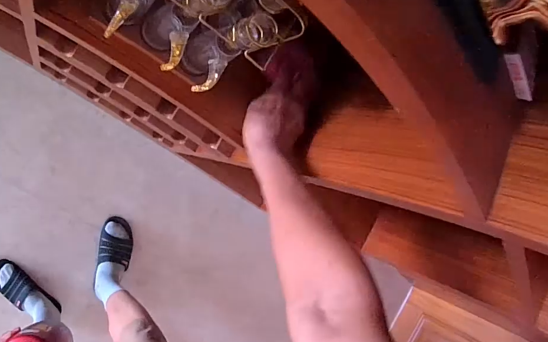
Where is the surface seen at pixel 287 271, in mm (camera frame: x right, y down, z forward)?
(15, 98, 347)

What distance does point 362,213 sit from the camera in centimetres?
88.6

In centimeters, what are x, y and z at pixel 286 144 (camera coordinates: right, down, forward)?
(1.7, -3.7, 50.6)

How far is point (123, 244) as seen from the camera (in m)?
1.003

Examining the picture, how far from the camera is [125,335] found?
642mm

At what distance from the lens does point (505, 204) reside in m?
0.289

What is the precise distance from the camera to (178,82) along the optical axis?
1.526ft

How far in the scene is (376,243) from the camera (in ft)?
2.642

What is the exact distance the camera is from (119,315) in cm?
77.4

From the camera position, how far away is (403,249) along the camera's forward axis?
29.46 inches

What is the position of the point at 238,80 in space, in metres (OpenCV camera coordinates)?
(-0.050, -0.136, 0.527)

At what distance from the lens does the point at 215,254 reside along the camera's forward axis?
1.271 metres

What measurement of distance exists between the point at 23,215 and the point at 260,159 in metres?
0.808
